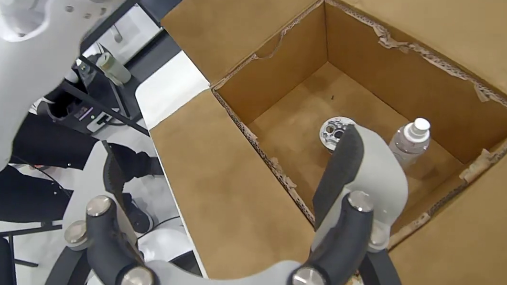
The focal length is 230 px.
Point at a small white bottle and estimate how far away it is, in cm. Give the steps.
Pixel: (409, 142)
Opposite edges: (399, 128), (423, 152)
Apparent size = √((423 − 399)² + (152 − 128)²) = 34 px
Actual size ≈ 4.1 cm
Distance from the camera = focal length × actual size / apparent size = 230 × 4.1 / 34 = 27.7 cm
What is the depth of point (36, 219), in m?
0.741
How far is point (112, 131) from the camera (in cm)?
148.1
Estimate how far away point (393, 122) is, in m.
0.379
